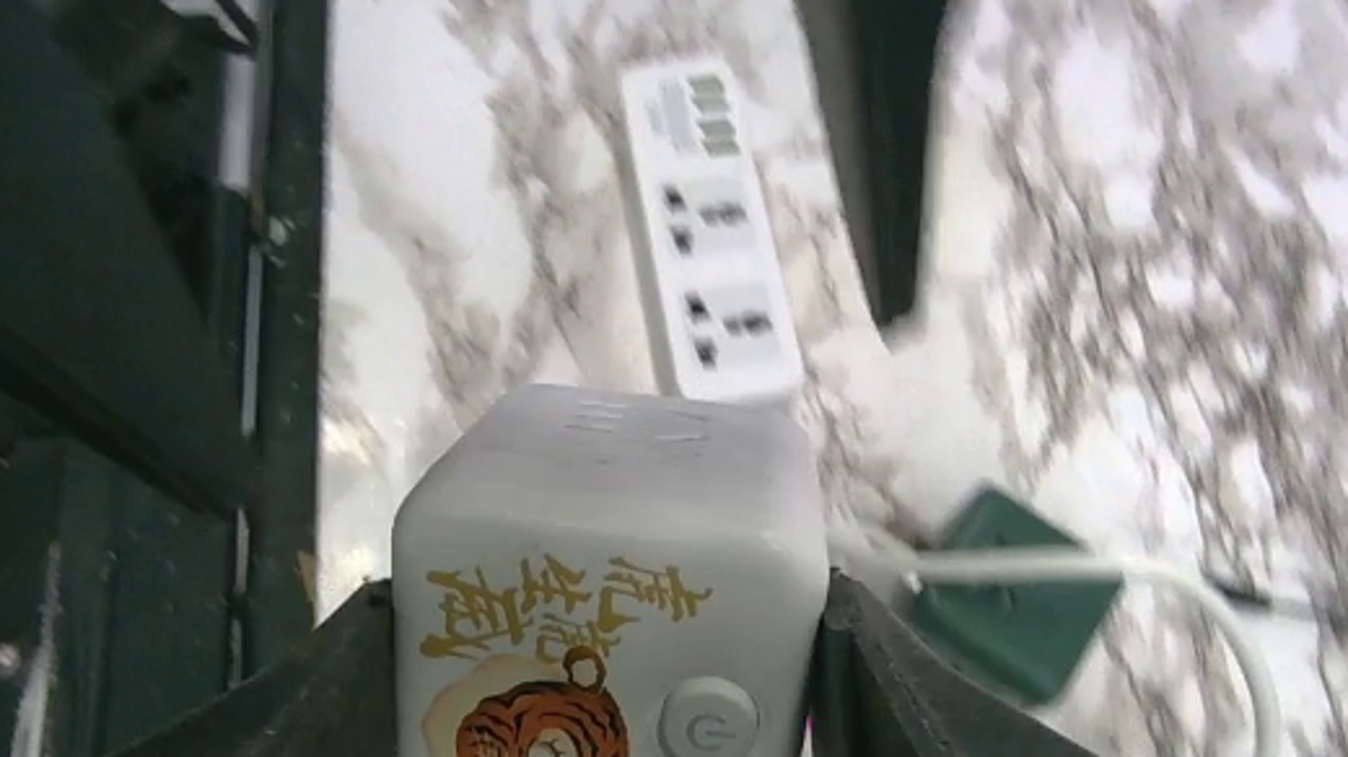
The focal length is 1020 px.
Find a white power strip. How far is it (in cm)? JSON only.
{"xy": [711, 283], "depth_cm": 39.3}
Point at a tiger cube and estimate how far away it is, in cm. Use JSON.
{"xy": [615, 569], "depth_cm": 12.7}
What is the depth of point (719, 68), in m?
0.43
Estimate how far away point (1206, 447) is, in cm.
41.3
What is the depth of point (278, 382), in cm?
41.5
